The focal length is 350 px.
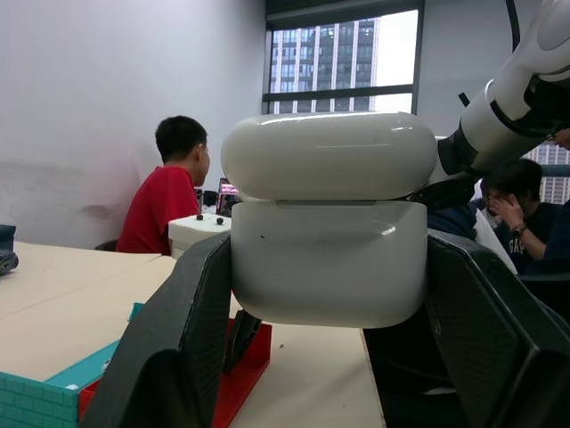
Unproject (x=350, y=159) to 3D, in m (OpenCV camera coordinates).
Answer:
(0.015, -0.012, 0.077)

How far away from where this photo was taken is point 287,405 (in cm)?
26.1

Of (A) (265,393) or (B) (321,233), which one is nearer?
(B) (321,233)

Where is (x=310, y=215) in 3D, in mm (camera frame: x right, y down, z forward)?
(7, 0, 86)

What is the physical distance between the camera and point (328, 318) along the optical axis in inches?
3.41

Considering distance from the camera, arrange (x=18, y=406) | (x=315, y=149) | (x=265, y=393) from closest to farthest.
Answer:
(x=315, y=149) → (x=18, y=406) → (x=265, y=393)

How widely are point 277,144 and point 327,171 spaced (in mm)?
13

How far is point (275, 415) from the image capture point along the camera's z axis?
24.9 centimetres

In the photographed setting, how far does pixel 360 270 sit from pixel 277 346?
0.30 meters

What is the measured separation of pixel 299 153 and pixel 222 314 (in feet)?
0.14

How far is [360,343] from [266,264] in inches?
13.09

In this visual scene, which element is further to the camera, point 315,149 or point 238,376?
point 238,376

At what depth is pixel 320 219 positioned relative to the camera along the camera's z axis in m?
0.09

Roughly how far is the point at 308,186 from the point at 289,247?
1.6 centimetres

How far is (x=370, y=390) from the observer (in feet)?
0.94

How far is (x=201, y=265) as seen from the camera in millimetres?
79

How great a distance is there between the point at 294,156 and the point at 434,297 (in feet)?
0.16

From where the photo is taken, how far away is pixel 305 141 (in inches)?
3.07

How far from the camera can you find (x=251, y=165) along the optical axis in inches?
3.17

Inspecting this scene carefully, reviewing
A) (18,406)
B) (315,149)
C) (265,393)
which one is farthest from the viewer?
(265,393)

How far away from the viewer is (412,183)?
0.08m

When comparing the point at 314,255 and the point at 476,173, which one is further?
the point at 476,173

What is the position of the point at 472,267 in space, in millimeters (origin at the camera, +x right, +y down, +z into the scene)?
(39, 11, 71)
